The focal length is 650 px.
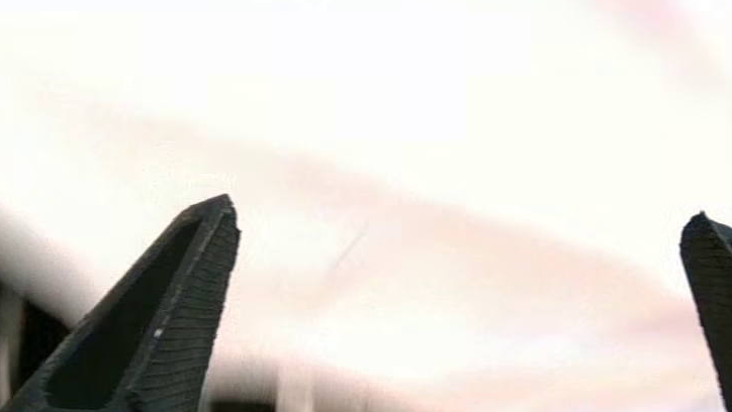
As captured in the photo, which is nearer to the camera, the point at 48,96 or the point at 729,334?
the point at 729,334

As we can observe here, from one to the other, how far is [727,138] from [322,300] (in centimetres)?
14.3

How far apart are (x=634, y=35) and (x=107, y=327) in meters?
0.170

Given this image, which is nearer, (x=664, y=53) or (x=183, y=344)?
(x=183, y=344)

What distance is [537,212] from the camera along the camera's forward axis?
0.686 ft

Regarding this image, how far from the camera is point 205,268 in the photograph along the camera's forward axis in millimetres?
105

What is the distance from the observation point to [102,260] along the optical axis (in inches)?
9.75

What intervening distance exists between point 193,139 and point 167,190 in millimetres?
21

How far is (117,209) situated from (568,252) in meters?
0.159

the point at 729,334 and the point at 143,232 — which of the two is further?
the point at 143,232

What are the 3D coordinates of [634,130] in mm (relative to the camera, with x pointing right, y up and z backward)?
(84, 23, -199)

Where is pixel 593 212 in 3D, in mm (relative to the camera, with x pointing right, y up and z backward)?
(74, -2, -206)

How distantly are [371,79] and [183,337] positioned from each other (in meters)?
0.132

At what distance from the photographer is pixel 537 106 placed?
7.98 inches

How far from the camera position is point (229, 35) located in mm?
216

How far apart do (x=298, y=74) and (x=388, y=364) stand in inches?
4.17

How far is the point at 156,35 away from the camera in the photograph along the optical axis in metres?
0.219

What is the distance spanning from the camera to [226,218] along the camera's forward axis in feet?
0.383

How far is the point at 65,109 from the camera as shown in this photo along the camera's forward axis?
231mm

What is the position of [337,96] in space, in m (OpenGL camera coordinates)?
(-0.009, 0.035, -0.213)

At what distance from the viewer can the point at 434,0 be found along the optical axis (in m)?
0.202
